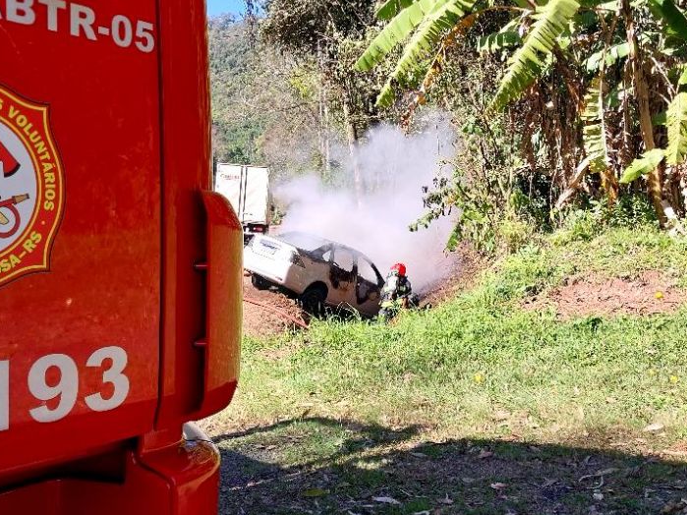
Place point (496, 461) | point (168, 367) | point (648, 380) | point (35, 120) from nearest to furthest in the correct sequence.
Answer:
point (35, 120) → point (168, 367) → point (496, 461) → point (648, 380)

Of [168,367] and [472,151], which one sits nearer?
[168,367]

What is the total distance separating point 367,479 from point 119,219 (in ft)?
11.8

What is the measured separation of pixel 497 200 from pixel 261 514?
961 cm

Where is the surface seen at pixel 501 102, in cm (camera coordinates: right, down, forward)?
(192, -188, 1020)

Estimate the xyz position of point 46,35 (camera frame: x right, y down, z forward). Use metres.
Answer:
(-0.68, -0.51, 1.86)

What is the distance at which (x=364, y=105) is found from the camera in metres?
22.0

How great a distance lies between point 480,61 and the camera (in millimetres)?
13813

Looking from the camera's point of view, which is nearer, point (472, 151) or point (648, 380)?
point (648, 380)

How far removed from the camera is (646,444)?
221 inches

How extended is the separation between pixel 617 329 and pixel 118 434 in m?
7.15

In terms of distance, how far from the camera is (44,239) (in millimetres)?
1864

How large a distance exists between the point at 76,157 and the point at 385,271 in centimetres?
2032

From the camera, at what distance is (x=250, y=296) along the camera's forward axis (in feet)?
49.6

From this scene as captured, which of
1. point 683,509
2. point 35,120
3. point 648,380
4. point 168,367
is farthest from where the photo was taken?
point 648,380

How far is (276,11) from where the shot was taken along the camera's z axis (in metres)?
21.5

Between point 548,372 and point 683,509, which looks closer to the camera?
point 683,509

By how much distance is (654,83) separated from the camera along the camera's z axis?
11764 mm

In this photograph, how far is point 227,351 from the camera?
7.52ft

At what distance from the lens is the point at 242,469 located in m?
5.52

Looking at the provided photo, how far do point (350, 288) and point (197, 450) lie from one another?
13696 mm

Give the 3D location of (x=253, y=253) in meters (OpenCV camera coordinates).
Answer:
(-1.66, -0.08, 15.15)

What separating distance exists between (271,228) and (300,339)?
19581 mm
